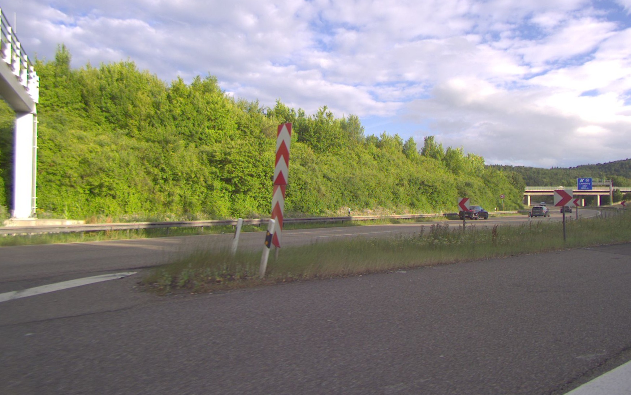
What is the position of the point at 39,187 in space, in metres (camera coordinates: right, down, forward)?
(-16.10, -0.59, 21.03)

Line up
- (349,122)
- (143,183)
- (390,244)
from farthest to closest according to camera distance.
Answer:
(349,122) → (143,183) → (390,244)

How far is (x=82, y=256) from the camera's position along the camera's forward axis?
9175 mm

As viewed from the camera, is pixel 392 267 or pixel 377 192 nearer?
pixel 392 267

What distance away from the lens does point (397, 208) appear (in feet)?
133

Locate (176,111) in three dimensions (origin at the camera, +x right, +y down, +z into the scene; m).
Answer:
(-13.03, -7.70, 33.35)

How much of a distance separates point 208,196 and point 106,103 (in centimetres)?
1477

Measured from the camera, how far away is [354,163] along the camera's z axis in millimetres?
47264

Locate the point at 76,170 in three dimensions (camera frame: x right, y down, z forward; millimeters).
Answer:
(-14985, -1637, 22541)

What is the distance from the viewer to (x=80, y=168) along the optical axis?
23405 mm

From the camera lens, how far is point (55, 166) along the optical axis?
21.6m

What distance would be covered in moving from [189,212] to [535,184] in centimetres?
2083

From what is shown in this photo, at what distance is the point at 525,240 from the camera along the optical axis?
1030 centimetres

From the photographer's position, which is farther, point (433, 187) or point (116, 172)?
point (433, 187)

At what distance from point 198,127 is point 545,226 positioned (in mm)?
28946

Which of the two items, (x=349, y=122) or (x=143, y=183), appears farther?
(x=349, y=122)

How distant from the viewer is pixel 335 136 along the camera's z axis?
1890 inches

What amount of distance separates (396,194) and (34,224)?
3605cm

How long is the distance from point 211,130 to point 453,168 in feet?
176

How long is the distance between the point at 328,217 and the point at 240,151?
8542 millimetres

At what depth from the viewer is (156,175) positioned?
2519cm

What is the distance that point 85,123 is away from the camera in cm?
3005

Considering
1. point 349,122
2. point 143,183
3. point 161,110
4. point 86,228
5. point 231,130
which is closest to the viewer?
point 86,228
